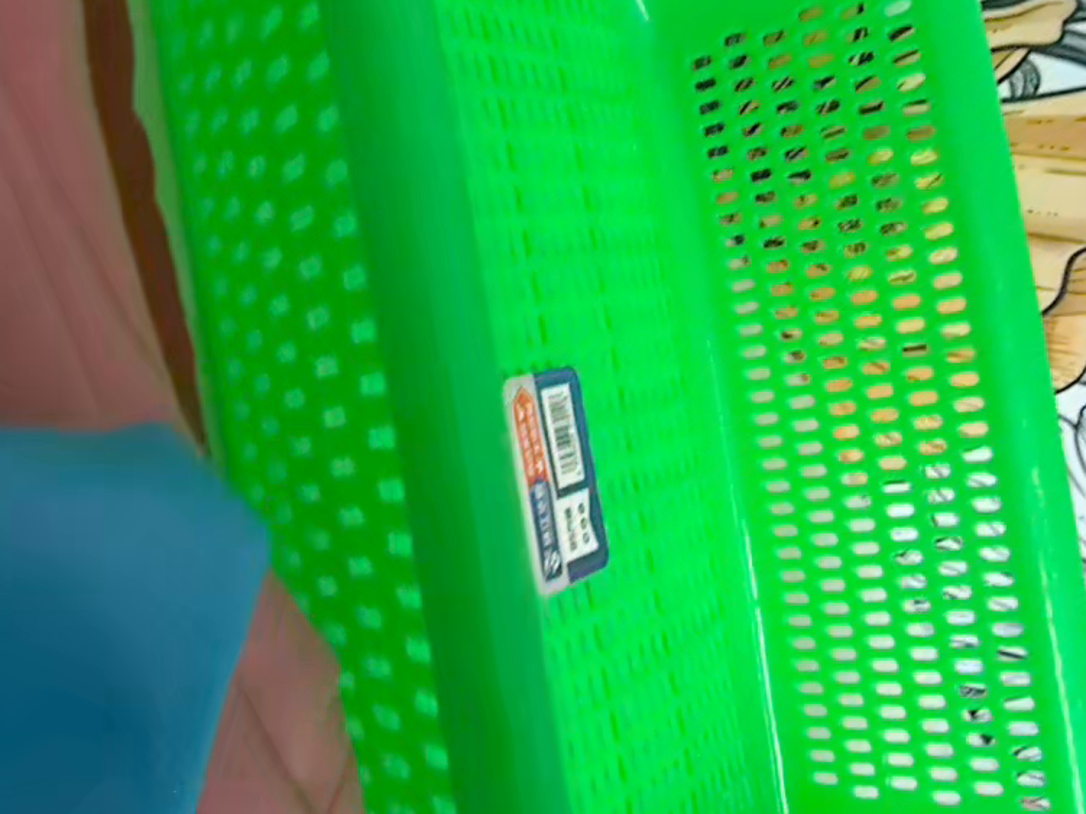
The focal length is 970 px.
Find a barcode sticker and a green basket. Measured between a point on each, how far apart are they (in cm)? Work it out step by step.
Barcode sticker: at (545, 412), depth ≈ 26.8 cm
Green basket: at (576, 75), depth ≈ 30.3 cm
Gap across the image ≈ 9.7 cm
Depth gap = 30.3 - 26.8 = 3.5 cm
Distance = √(gap across the image² + depth gap²) = √(9.7² + 3.5²) = 10.3 cm
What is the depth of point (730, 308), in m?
0.334
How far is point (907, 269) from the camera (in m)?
0.305
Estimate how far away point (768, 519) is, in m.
0.334
